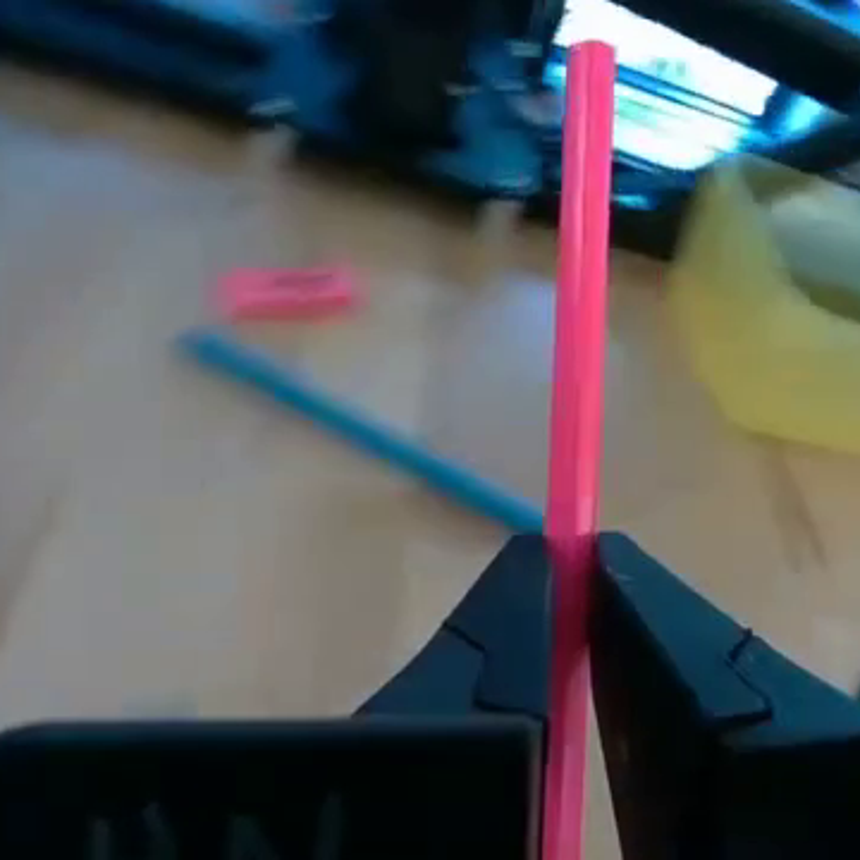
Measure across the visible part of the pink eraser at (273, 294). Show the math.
True span ≈ 5.2 cm
Edges: (216, 296), (361, 292)
Span in pixels = √((361 - 216)² + (296 - 292)²) = 145 px
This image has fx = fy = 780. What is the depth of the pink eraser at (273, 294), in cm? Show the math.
Distance from the camera = focal length · true span / span in pixels = 780 · 5.2 / 145 = 28.0 cm
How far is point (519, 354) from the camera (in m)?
0.309
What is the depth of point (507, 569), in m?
0.091
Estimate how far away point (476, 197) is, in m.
0.351
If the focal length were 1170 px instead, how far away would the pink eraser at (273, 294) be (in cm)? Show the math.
Distance from the camera = focal length · true span / span in pixels = 1170 · 5.2 / 145 = 42.0 cm
